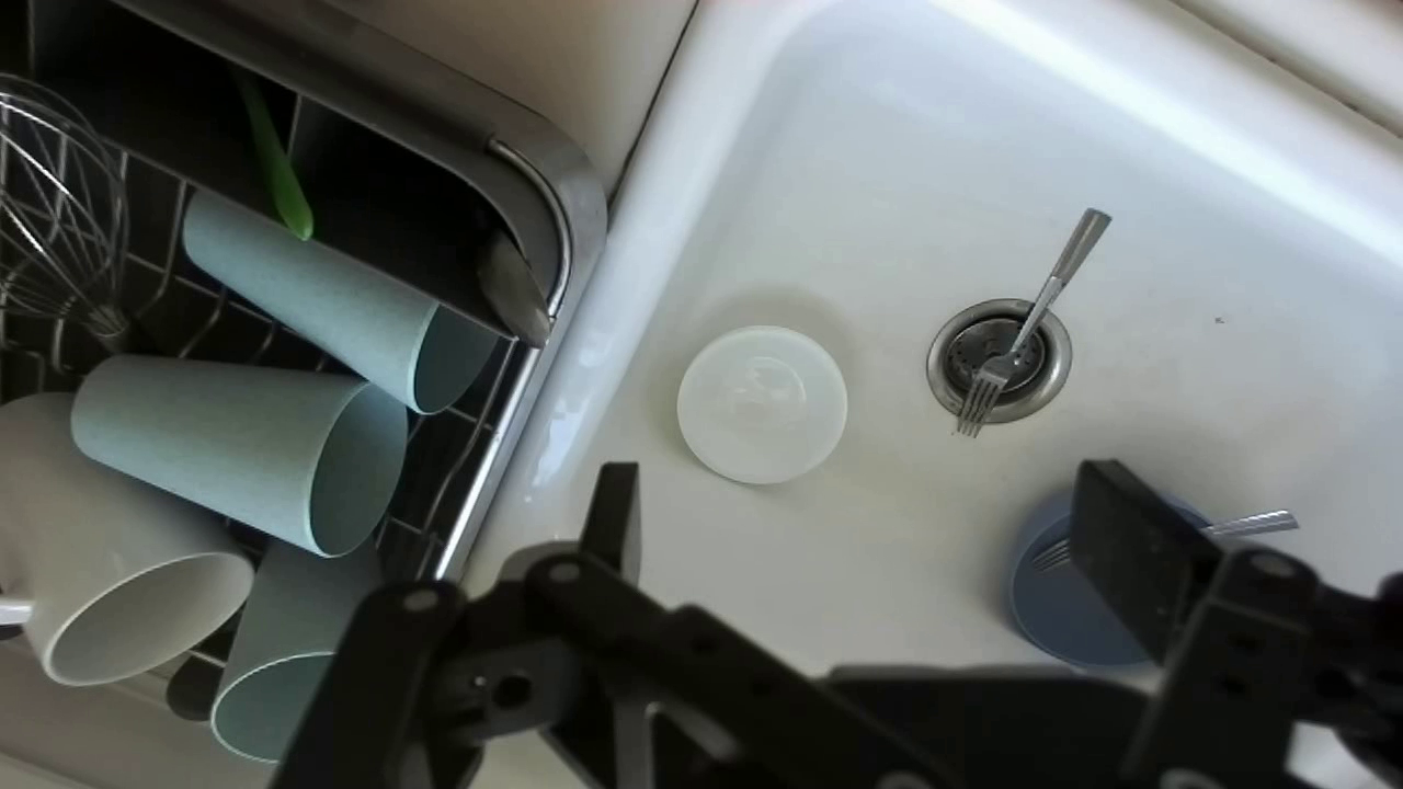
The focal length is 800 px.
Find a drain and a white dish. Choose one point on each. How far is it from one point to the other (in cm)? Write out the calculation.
Drain: at (971, 345), depth ≈ 65.8 cm
White dish: at (762, 406), depth ≈ 65.5 cm
Gap in the image plane ≈ 17.8 cm
Depth gap = 65.8 - 65.5 = 0.3 cm
Distance = √(gap in the image plane² + depth gap²) = √(17.8² + 0.3²) = 17.8 cm
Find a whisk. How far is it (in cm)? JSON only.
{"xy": [104, 318], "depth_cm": 43.7}
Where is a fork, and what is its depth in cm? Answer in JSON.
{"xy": [1255, 525], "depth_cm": 61.8}
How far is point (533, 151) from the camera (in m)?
0.34
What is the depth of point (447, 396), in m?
0.40
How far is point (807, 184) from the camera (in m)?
0.60
